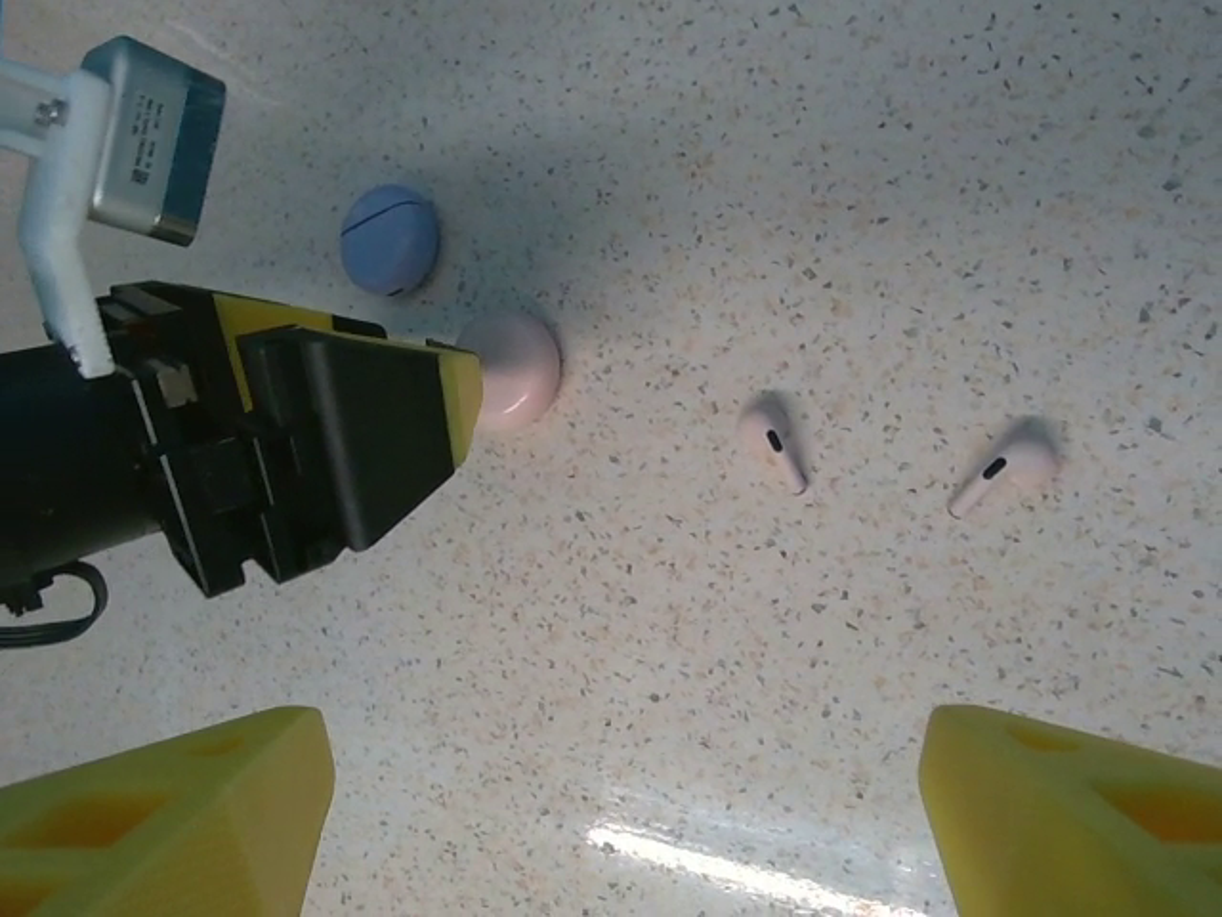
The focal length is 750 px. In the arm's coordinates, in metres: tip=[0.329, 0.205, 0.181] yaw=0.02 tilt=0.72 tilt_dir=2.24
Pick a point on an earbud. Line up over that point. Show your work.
Earbud: at (760, 425)
Going straight down, the gripper lands at: (870, 614)
Offset right in the picture ≈ -0.030 m
Offset up in the picture ≈ 0.063 m
Picture right, in the arm's axes = (cos(yaw), sin(yaw)) = (cos(0.02), sin(0.02)) = (1.000, 0.020)
Picture up, in the arm's axes = (-sin(yaw), cos(yaw)) = (-0.020, 1.000)
Move = offset right * picture right + offset up * picture up = -0.030 * (1.000, 0.020) + 0.063 * (-0.020, 1.000) = (-0.031, 0.062) m
Goal = tip + move = (0.329, 0.205) + (-0.031, 0.062) = (0.298, 0.267) m
Length of the move = sqrt((-0.031)^2 + 0.062^2) = 0.069 m
Lined up already (within 0.02 m)? 0.069 >= 0.02, so no
